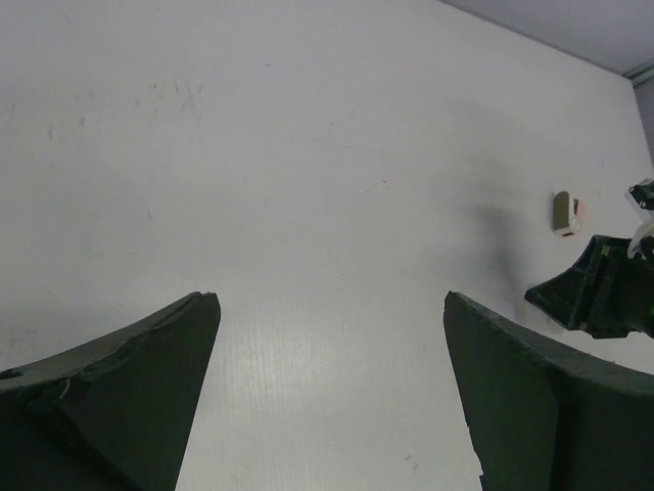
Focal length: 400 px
Comparing point <589, 390> and point <141, 143>, the more distant object is point <141, 143>.
The depth of point <59, 237> is 301 mm.
The photo places point <566, 227> at a depth of 545 mm.
The photo places point <407, 68> at a depth of 505 mm.
From the lens, point <340, 382> is about 375 mm away.
